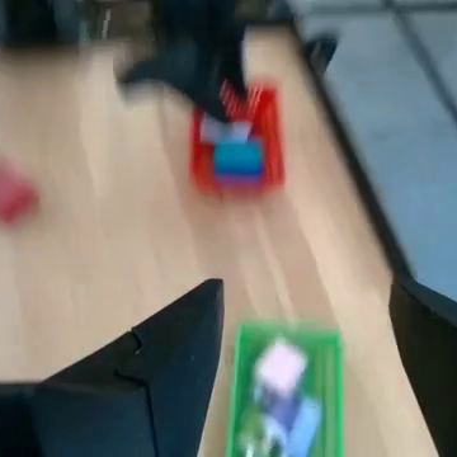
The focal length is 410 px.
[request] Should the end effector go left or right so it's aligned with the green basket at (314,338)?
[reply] Right, as far as I can tell.
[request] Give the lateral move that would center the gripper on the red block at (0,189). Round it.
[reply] From here, 12 inches to the left.
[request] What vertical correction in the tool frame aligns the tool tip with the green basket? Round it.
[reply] Offset is 8 inches down.
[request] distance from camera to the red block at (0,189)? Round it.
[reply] The camera is 17 inches from the red block at (0,189).
